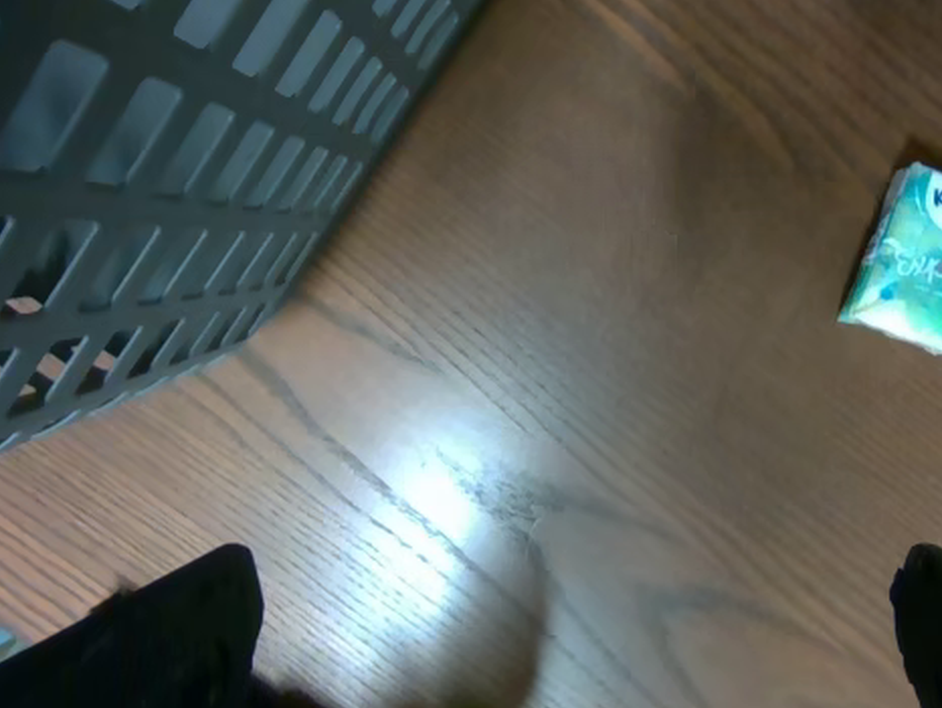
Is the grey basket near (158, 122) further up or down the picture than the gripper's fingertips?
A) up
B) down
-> A
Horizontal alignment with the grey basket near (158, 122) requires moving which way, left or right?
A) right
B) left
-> B
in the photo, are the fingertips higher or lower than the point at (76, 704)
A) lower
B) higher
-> B
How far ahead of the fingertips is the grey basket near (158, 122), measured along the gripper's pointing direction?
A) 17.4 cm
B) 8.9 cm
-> B
